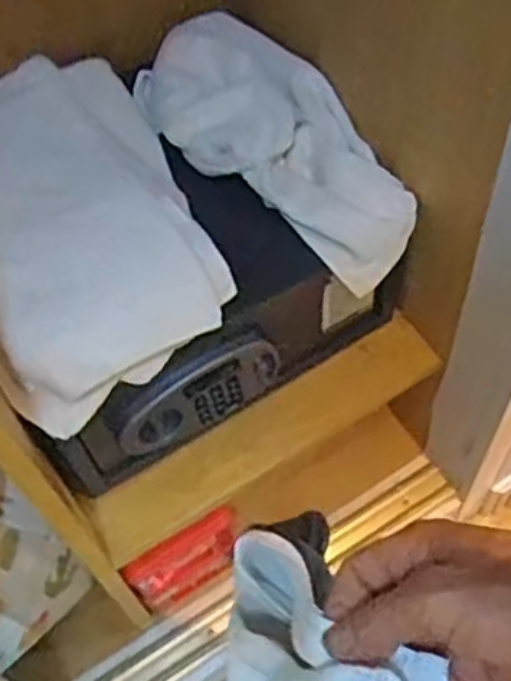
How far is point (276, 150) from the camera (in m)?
0.860
